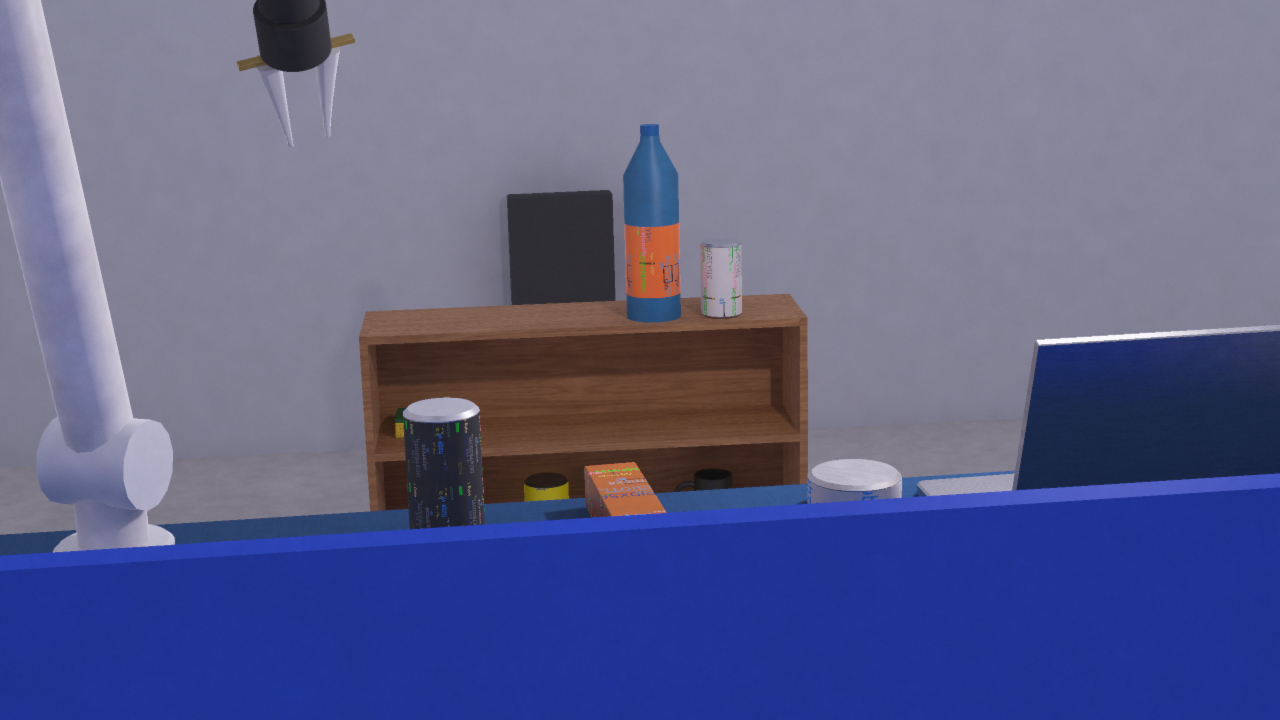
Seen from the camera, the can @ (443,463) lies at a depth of one hundred fifty-seven centimetres.
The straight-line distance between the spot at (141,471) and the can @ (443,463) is twenty-five centimetres.
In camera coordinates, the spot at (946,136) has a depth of four hundred ninety centimetres.
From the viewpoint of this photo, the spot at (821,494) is one hundred sixty-four centimetres away.
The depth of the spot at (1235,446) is one hundred forty-five centimetres.
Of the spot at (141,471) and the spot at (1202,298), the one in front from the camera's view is the spot at (141,471).
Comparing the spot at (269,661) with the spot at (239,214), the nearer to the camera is the spot at (269,661).
